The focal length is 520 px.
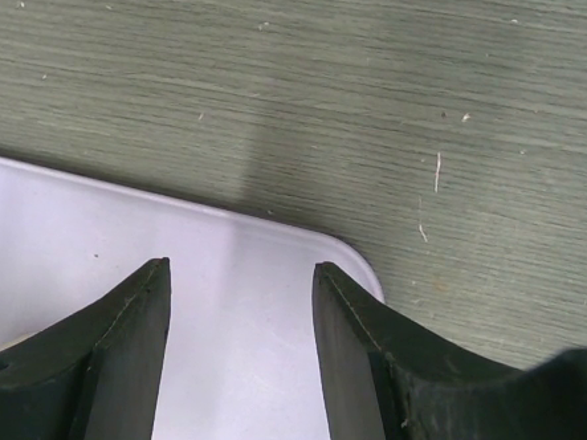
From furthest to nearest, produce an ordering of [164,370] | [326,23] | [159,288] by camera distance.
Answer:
[164,370] > [326,23] > [159,288]

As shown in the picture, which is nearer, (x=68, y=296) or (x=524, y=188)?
(x=524, y=188)

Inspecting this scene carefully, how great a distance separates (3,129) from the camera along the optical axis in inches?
9.54

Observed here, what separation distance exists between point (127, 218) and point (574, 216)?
0.19 m

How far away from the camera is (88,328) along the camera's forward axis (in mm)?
91

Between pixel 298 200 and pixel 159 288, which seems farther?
pixel 298 200

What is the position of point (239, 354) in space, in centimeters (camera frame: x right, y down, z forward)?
(-2.6, 6.3, 24.4)

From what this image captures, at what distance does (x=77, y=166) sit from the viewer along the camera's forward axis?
0.24 m

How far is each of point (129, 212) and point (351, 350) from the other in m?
0.17

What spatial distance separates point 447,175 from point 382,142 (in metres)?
0.03

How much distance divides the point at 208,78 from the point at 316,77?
0.05 meters

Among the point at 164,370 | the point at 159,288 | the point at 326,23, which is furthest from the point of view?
the point at 164,370

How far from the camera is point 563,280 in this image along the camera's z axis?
0.23m

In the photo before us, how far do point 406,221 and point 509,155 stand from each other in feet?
0.16

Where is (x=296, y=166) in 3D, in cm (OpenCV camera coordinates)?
(0.1, -2.4, 23.0)

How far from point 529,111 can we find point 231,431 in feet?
0.64

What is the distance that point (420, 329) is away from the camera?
0.10m

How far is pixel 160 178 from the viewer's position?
238 mm

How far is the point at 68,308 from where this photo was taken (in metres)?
0.25

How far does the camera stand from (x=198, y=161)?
0.23 metres

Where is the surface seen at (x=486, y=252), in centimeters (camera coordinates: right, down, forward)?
(8.1, 1.4, 22.7)

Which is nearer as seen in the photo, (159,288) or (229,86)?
(159,288)

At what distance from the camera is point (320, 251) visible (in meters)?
0.23
